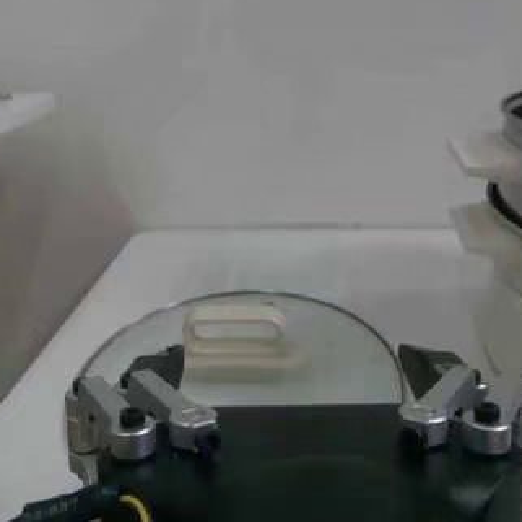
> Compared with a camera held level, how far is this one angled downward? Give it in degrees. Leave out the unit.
27
